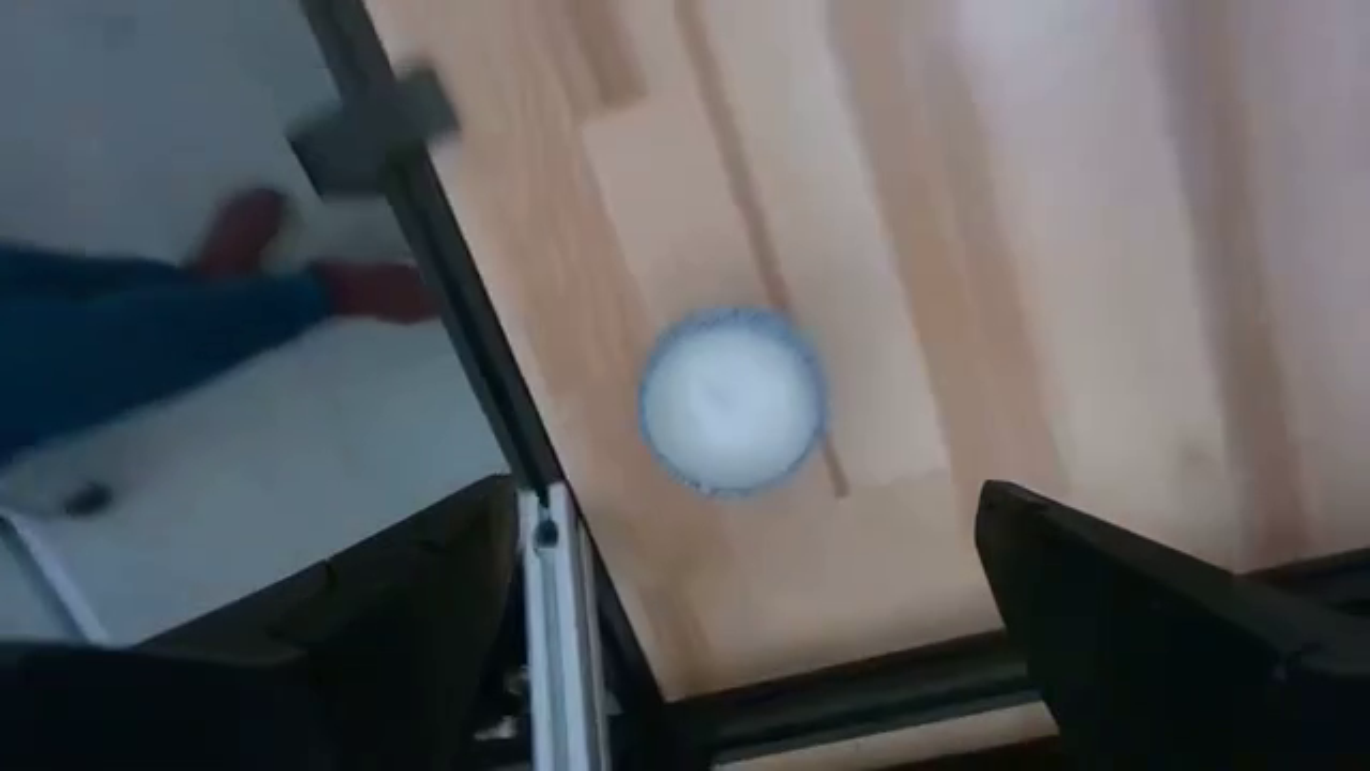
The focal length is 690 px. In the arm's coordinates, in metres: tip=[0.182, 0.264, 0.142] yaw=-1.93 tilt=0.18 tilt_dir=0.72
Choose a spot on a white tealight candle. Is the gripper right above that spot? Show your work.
White tealight candle: at (731, 397)
Where the gripper would land: (780, 348)
Gap right in the image: about -0.015 m
Gap up in the image: about -0.015 m
Image right, in the arm's axes = (cos(yaw), sin(yaw)) = (cos(-1.93), sin(-1.93)) = (-0.352, -0.936)
Image up, in the arm's axes = (-sin(yaw), cos(yaw)) = (0.936, -0.352)
Move = gap right * image right + gap up * image up = -0.015 * (-0.352, -0.936) + (-0.015) * (0.936, -0.352) = (-0.009, 0.019) m
Goal = tip + move = (0.182, 0.264) + (-0.009, 0.019) = (0.173, 0.283) m
Distance to move = sqrt((-0.009)^2 + 0.019^2) = 0.021 m
Lined up (within 0.02 m)? 0.021 >= 0.02, so no
